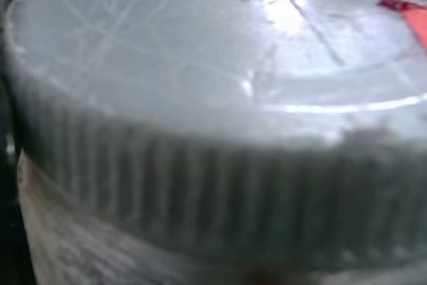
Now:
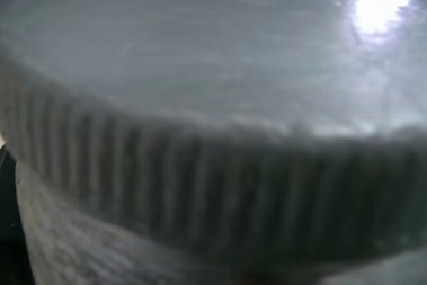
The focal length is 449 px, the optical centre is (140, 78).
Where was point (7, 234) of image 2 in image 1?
on the gripper
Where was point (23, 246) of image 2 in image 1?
on the gripper
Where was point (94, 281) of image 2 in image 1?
moved
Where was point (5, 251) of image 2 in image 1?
on the gripper
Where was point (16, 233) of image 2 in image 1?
on the gripper
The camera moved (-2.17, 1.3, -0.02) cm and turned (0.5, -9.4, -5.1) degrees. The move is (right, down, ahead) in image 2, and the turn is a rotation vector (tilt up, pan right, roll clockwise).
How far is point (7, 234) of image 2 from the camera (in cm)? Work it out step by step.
In image 1: it moves with the camera, so can't triangulate
Depth by eye ≈ 6.6 cm
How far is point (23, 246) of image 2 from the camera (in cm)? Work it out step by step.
In image 1: it moves with the camera, so can't triangulate
Depth by eye ≈ 6.7 cm
